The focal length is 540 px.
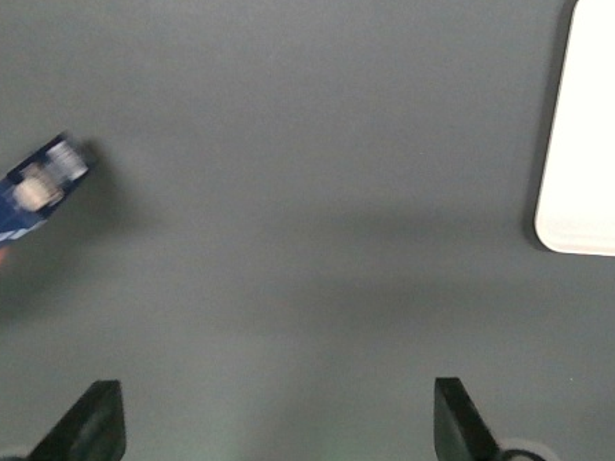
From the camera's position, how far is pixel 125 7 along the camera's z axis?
0.42 metres

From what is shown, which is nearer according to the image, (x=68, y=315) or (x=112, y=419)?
(x=112, y=419)

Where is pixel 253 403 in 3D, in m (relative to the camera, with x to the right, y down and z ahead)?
(-0.058, 0.186, 0.582)

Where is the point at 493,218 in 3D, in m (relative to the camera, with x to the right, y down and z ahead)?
(0.174, -0.012, 0.498)

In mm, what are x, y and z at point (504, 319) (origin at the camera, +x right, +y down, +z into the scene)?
(199, 90, 540)

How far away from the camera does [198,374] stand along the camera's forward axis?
0.57 meters

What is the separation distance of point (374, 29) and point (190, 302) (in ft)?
1.01

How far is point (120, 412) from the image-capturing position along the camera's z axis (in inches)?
5.96

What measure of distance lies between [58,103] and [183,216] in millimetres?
144

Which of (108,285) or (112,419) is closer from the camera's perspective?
(112,419)

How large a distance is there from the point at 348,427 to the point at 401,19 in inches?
16.56

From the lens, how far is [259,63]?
1.446ft

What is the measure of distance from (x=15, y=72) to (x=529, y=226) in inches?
18.78

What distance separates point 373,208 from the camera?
49.4 centimetres

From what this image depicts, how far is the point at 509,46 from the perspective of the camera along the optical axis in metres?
0.43

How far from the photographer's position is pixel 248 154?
47.3 centimetres

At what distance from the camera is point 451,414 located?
0.420 feet

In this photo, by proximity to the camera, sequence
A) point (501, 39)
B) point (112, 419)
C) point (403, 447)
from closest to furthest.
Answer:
point (112, 419) → point (501, 39) → point (403, 447)

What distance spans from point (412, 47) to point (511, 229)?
19.7 cm

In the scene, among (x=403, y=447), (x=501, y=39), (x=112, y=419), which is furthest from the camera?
(x=403, y=447)

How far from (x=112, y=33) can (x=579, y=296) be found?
0.50m

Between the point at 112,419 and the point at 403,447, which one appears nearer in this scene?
the point at 112,419

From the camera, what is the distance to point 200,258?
515mm
